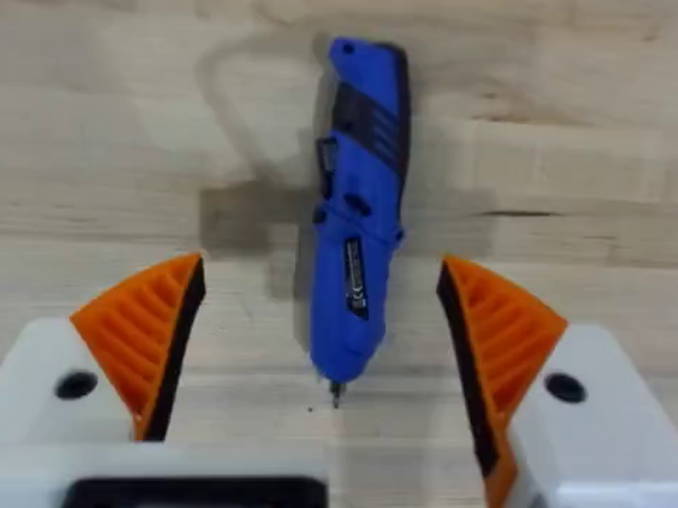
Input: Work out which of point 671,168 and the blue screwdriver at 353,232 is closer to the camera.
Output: The blue screwdriver at 353,232
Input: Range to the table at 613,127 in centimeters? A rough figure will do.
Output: 34 centimeters
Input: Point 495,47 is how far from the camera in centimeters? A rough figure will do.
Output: 32 centimeters
